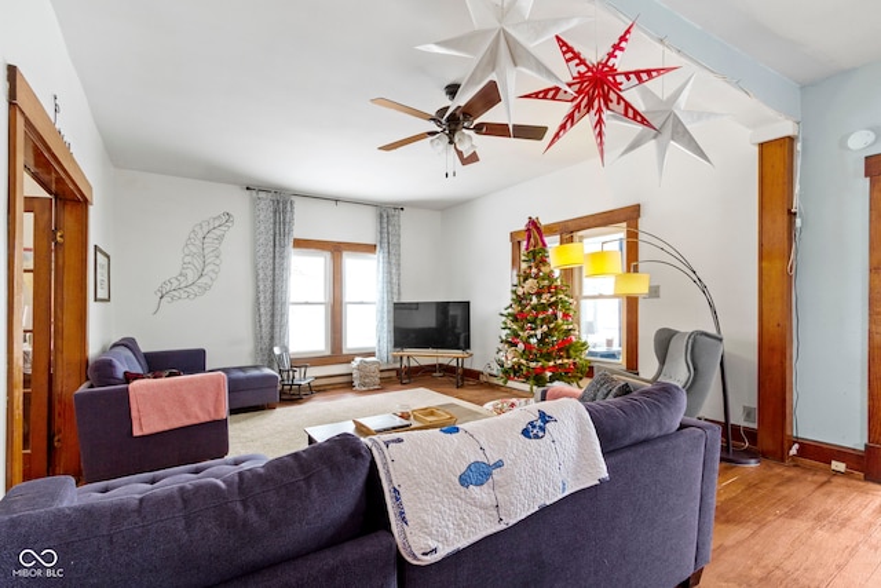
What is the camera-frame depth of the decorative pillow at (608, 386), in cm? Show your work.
Opposite edges: (579, 398), (632, 390)
Real span across the line of sight ≈ 25.4 cm
Span in the image = √((632 − 579)² + (398 − 390)²) = 54 px
Focal length ≈ 430 px
Depth = focal length × real span / span in the image = 430 × 25.4 / 54 = 202.3 cm
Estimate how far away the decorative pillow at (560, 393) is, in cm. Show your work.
Opposite edges: (543, 393), (582, 391)
Real span across the line of sight ≈ 22.1 cm
Span in the image = √((582 − 543)² + (393 − 391)²) = 39 px
Depth = focal length × real span / span in the image = 430 × 22.1 / 39 = 243.7 cm
